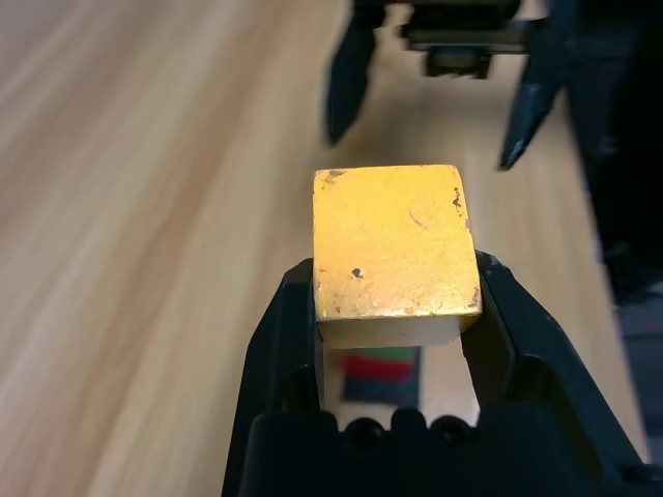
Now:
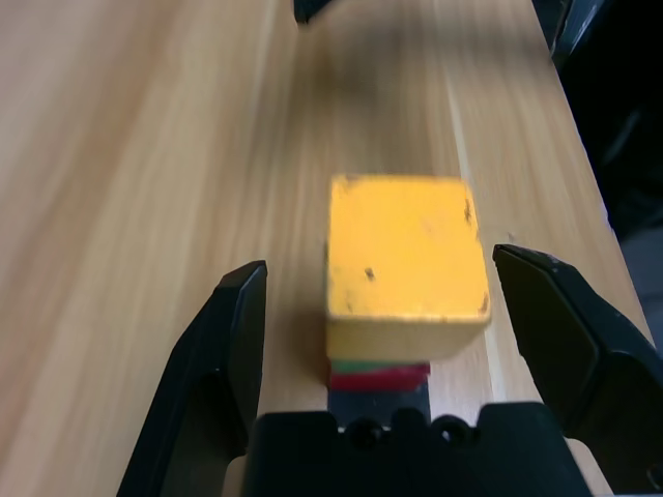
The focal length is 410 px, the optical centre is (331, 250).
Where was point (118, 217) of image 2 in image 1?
[189, 248]
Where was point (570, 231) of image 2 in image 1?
[554, 265]
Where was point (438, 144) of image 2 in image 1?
hidden
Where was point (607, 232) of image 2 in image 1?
[590, 266]
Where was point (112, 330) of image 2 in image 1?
[181, 329]
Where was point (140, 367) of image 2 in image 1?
[198, 356]
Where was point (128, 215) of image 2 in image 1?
[197, 246]
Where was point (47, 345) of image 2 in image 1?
[137, 337]
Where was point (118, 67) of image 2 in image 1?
[195, 135]
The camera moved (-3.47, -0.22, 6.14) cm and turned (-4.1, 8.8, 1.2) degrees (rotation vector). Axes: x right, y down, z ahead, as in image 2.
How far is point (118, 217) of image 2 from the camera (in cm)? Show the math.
Same point in image 1: (189, 248)
Lens distortion: small
Without the rotation = (189, 248) rotated by (4.1, -8.8, -1.2) degrees = (113, 221)
Shift in x = 113 - 118 = -5 px, too small to triangulate
Depth by eye ≈ 22.6 cm
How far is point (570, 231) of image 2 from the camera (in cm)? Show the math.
Same point in image 1: (554, 265)
Lens distortion: small
Without the rotation = (554, 265) rotated by (4.1, -8.8, -1.2) degrees = (478, 232)
Shift in x = 478 - 570 = -92 px
Pixels from centre = 478 - 331 = 147 px
Depth = (focal length · move right - pixels from centre · move ahead) / shift = (410 · (-3.47) - 147 · 6.14) / (-92) = (-1422.7 - 902.58) / (-92) = -2325.28 / (-92) = 25.3 cm
